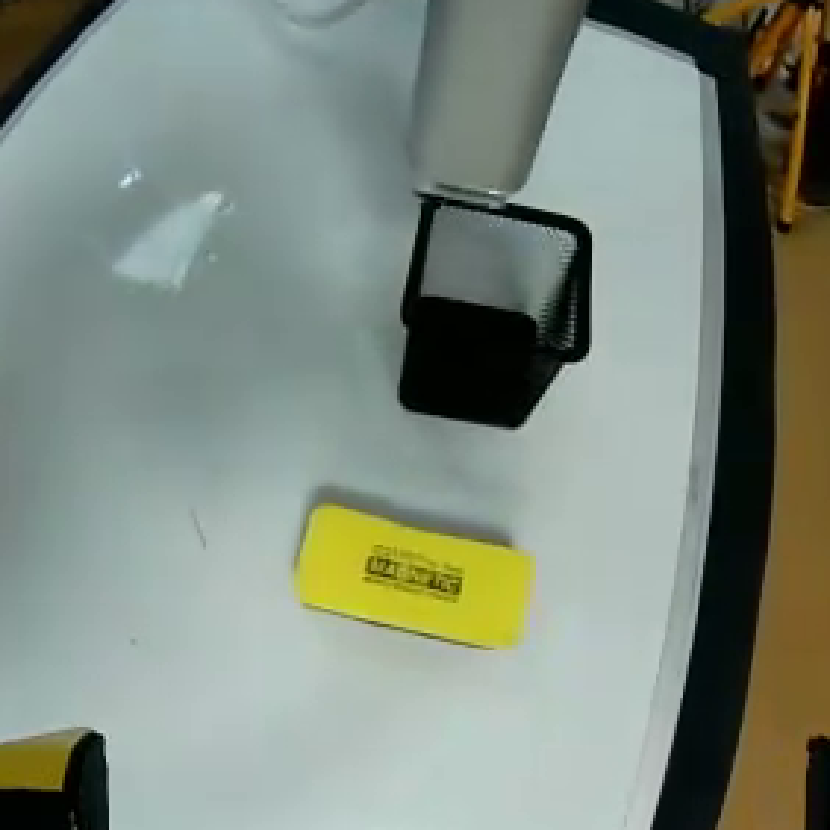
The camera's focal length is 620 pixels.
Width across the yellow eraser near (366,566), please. 4.7 centimetres or so.
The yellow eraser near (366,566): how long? close to 10.8 centimetres
